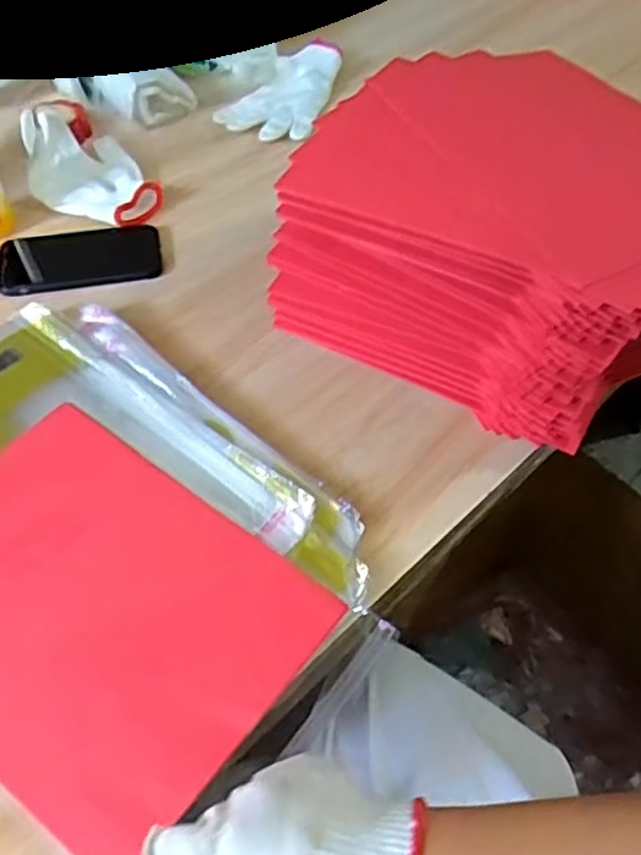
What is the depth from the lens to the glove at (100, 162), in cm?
77.0
